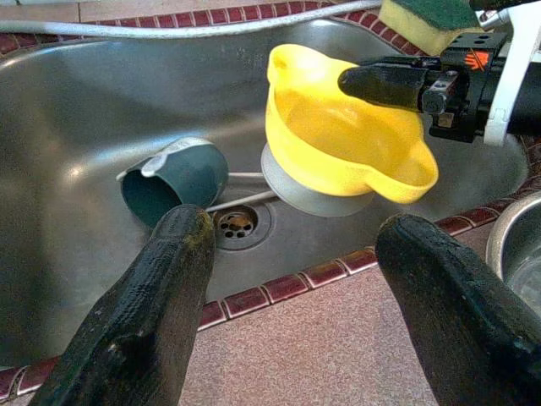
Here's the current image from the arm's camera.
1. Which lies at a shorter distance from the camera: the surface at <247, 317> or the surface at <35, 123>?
The surface at <247, 317>.
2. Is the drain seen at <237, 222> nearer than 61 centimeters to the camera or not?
Yes.
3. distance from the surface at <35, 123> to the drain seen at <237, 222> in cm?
Approx. 22.9 centimeters.
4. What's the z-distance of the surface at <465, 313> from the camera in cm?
Approx. 6.4 centimeters.
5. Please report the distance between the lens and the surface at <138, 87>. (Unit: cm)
Approx. 38.9 centimeters.
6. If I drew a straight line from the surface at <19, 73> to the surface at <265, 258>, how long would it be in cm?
Approx. 29.8 centimeters.
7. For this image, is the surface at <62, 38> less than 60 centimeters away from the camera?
Yes.
